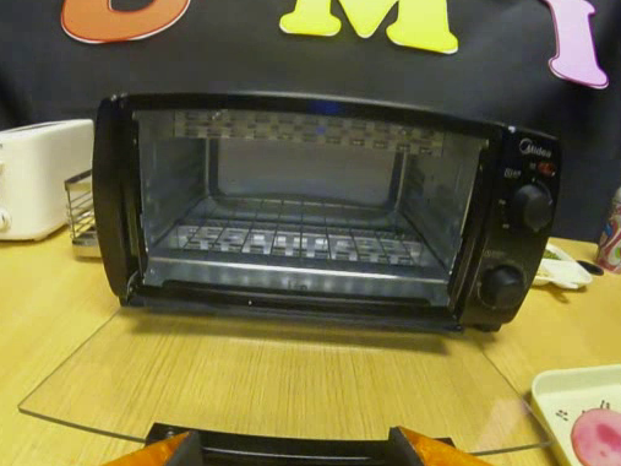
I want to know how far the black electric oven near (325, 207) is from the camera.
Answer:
18.8 in.
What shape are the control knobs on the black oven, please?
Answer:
Round
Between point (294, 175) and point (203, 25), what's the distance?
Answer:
15.6 in.
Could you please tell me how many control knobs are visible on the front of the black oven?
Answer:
Two
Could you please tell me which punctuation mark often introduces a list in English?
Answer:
A colon is often used to introduce a list in English.
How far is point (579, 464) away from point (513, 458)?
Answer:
2.1 in.
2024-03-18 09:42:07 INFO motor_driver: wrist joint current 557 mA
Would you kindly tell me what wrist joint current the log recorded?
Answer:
557 mA
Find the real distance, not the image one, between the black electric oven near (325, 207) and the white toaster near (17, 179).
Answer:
14.9 in.
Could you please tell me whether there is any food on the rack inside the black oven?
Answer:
No, there isn't
